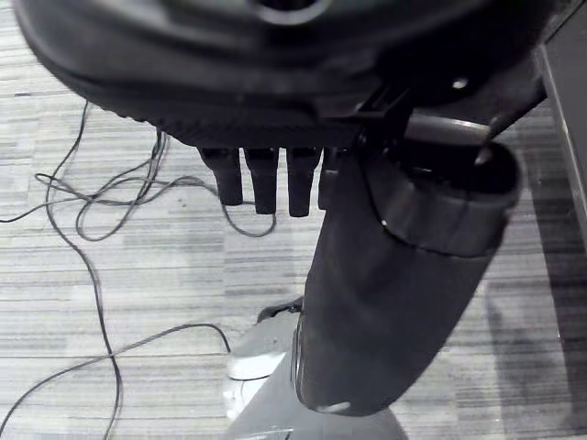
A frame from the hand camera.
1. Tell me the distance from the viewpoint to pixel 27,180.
68.8 cm
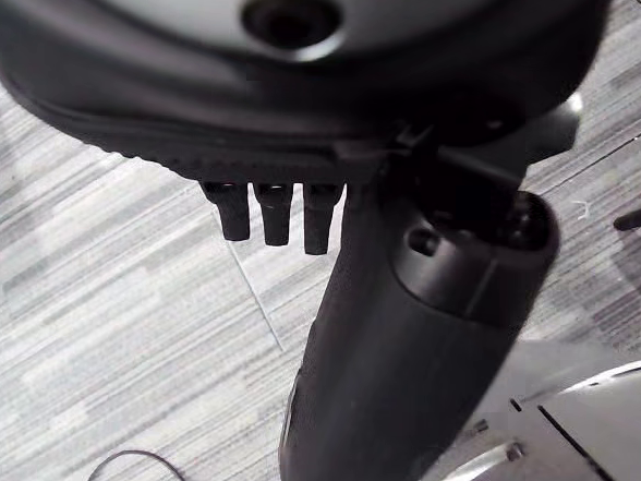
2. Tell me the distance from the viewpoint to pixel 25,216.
79.6 cm
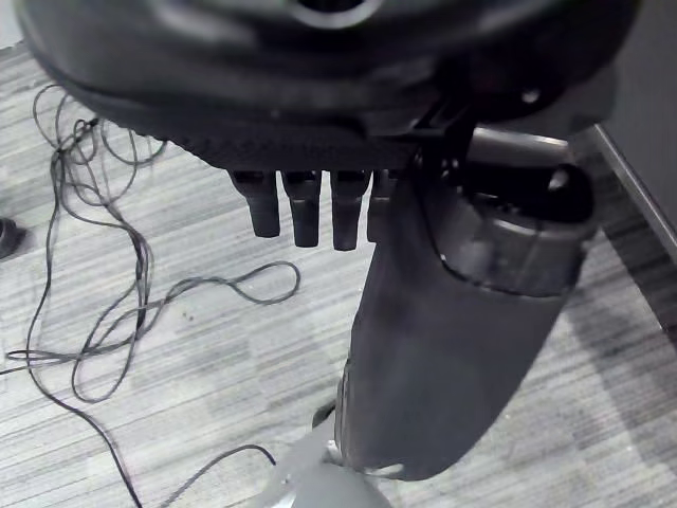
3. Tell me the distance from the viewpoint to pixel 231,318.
63.8 cm
